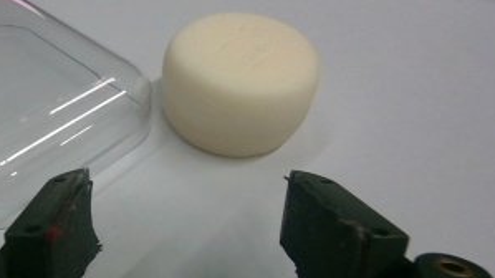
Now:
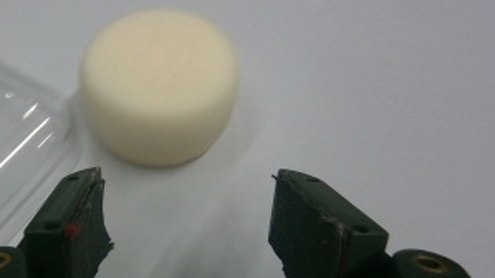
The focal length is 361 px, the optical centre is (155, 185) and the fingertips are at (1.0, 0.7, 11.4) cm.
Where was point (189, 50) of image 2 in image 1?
[274, 44]
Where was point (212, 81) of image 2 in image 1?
[295, 72]
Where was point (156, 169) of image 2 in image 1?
[221, 158]
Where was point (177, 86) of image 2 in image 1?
[260, 71]
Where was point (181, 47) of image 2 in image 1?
[267, 41]
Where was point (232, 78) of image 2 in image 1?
[313, 75]
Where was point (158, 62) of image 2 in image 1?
[243, 49]
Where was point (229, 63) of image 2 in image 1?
[312, 61]
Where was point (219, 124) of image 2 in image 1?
[294, 120]
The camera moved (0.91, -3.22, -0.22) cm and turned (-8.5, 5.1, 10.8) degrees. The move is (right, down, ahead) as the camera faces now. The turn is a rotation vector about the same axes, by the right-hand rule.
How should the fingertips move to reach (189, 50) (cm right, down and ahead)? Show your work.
Match in image 1: (274, 44)
Lens distortion: small
With the camera's turn undone = (274, 44) rotated by (8.5, -5.1, -10.8) degrees = (212, -36)
Disparity in y = -36 − 50 = -86 px
Pixels from centre = -36 − 185 = -221 px
Depth = (focal length × move down − pixels from centre × move ahead) / disparity = (361 × (-3.22) − (-221) × (-0.22)) / (-86) = (-1162.42 − 48.62) / (-86) = -1211.04 / (-86) = 14.1 cm
Right of the camera = (x − centre x) × depth / focal length = (189 − 155) × 14.1 / 361 = 1.3 cm
Down from the camera = (y − centre y) × depth / focal length = (50 − 185) × 14.1 / 361 = -5.3 cm
Offset = (right, down, depth) − fingertips = (1.3, -5.3, 14.1) − (1.0, 0.7, 11.4) = (0.3, -6.0, 2.7) cm
Would closing now pinch that exact spot? no
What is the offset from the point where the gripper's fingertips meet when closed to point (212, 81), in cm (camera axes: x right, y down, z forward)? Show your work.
Match in image 1: (295, 72)
Lens distortion: small
With the camera's turn undone = (295, 72) rotated by (8.5, -5.1, -10.8) degrees = (238, -8)
Disparity in y = -8 − 81 = -89 px
Pixels from centre = -8 − 185 = -193 px
Depth = (focal length × move down − pixels from centre × move ahead) / disparity = (361 × (-3.22) − (-193) × (-0.22)) / (-89) = (-1162.42 − 42.46) / (-89) = -1204.88 / (-89) = 13.5 cm
Right of the camera = (x − centre x) × depth / focal length = (212 − 155) × 13.5 / 361 = 2.1 cm
Down from the camera = (y − centre y) × depth / focal length = (81 − 185) × 13.5 / 361 = -3.9 cm
Offset = (right, down, depth) − fingertips = (2.1, -3.9, 13.5) − (1.0, 0.7, 11.4) = (1.1, -4.6, 2.1) cm
Would closing now pinch that exact spot? no
